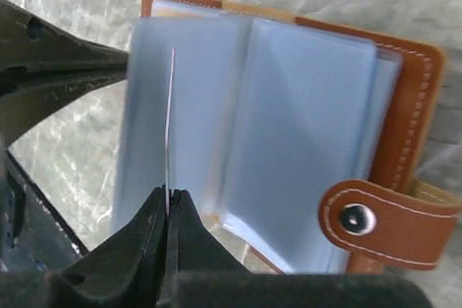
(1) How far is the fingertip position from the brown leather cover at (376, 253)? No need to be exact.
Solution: 3 in
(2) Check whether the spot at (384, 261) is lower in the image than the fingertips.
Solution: yes
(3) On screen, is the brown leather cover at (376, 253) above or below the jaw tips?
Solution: below
